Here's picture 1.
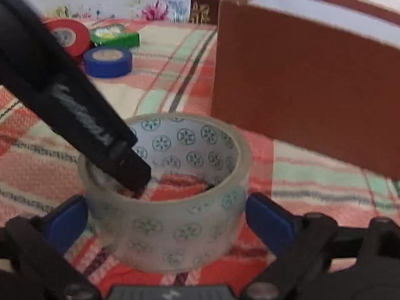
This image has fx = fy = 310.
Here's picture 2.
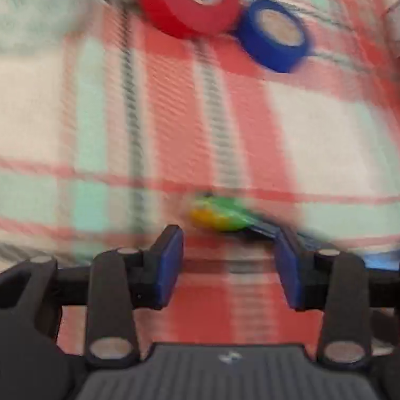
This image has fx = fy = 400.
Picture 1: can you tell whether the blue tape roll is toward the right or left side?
left
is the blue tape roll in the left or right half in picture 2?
right
